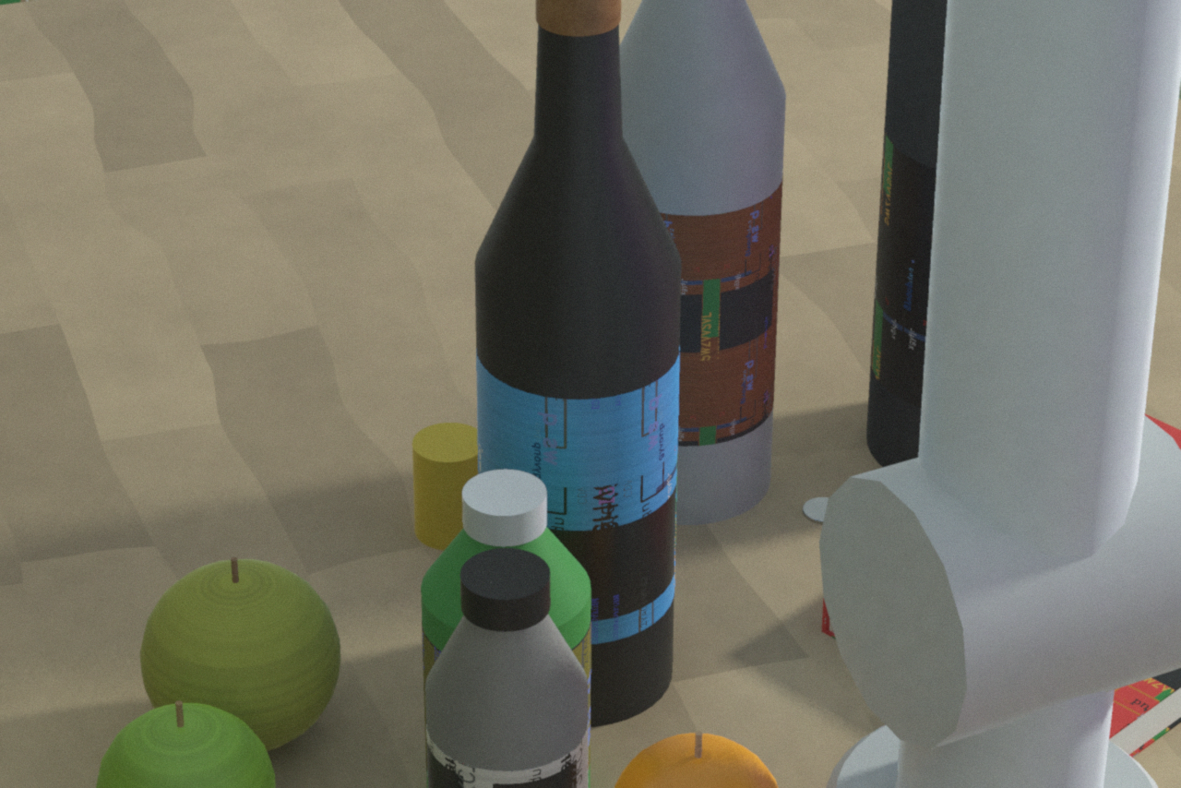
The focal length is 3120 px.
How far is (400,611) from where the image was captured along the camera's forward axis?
1278 mm

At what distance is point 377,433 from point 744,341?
19.2cm

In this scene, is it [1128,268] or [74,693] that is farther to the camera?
[74,693]

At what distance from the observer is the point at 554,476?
1152mm

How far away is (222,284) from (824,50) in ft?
1.33

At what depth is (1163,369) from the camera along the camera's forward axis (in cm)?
144.2

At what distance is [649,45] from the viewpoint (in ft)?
4.06

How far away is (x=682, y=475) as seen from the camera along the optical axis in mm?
1319

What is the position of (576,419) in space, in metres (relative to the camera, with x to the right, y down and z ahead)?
(-0.005, 0.009, 1.138)

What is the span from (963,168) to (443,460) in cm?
38.4

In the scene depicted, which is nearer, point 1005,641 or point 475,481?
point 1005,641

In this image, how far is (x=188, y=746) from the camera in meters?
1.11

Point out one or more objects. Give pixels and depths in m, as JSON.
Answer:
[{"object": "bottle", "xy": [506, 685], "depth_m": 1.036}]

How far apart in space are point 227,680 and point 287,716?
28 millimetres

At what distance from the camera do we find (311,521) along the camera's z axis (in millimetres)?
1333

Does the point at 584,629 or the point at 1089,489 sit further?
the point at 584,629

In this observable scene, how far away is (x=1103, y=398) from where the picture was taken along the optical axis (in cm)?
99.3

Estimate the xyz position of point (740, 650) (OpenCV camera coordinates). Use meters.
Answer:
(0.060, 0.103, 1.255)
